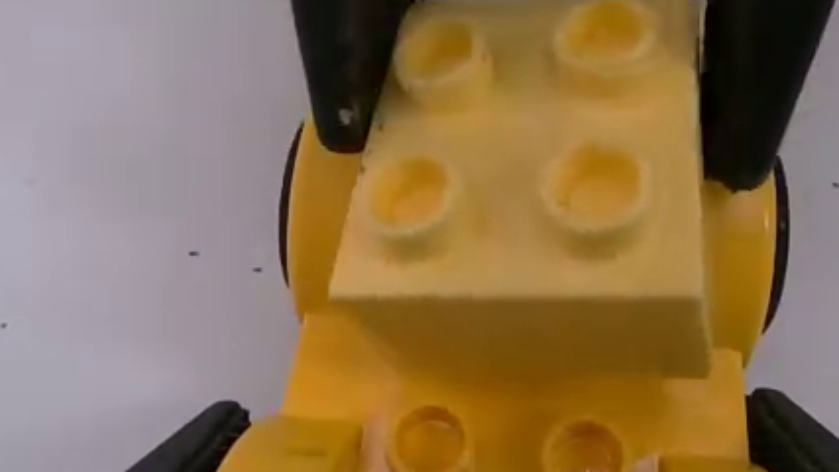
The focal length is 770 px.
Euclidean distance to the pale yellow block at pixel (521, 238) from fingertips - 3.9 centimetres
